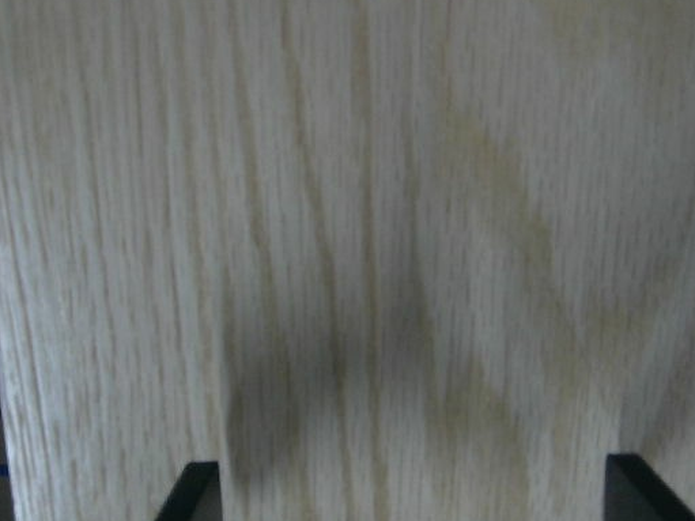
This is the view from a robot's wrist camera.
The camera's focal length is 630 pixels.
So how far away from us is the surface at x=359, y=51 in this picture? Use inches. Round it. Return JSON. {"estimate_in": 6}
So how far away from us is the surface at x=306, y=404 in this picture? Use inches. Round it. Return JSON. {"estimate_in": 7}
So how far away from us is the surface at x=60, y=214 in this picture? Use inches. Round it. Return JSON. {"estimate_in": 6}
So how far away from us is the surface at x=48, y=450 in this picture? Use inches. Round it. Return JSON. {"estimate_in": 7}
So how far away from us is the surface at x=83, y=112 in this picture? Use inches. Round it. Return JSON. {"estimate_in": 6}
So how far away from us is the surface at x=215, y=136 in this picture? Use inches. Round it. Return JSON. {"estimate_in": 6}
